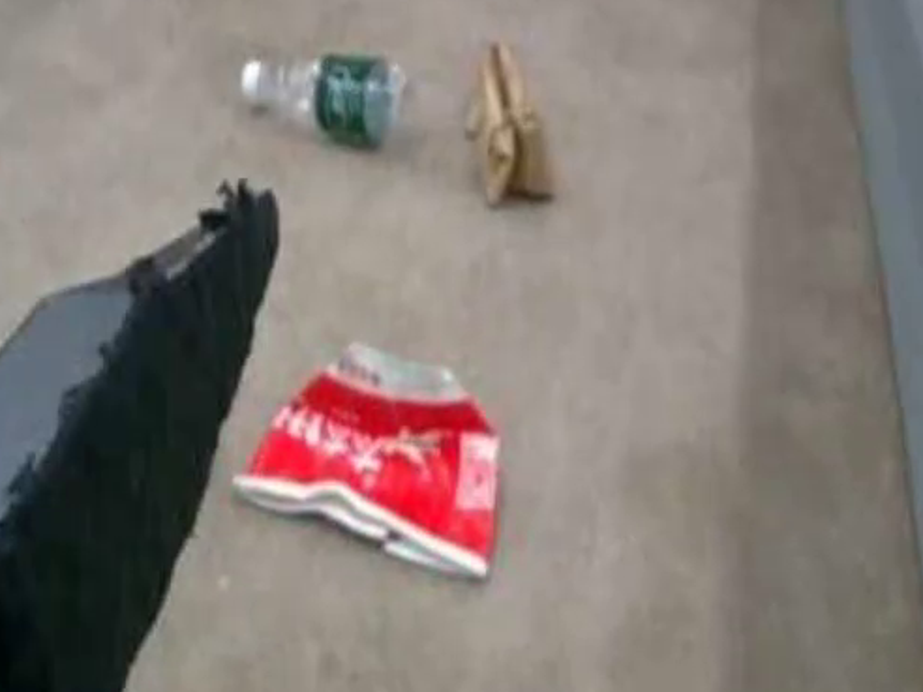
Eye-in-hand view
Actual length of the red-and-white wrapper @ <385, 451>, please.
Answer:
around 0.154 m
